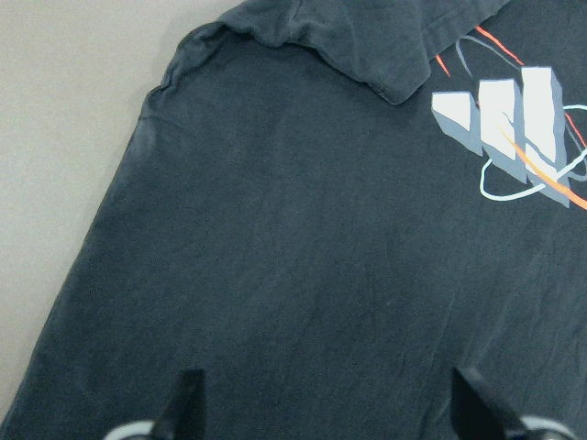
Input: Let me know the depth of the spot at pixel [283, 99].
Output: 35.2 centimeters, roughly.
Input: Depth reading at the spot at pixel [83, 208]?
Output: Maybe 29.9 centimeters.
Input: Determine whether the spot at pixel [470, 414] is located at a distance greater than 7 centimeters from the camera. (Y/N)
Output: Y
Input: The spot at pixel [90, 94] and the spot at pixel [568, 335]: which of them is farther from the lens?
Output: That's the spot at pixel [568, 335].
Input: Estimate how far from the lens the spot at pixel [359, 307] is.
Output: It's 34.2 centimeters away.
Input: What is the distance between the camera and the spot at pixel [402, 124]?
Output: Depth: 37.6 centimeters.
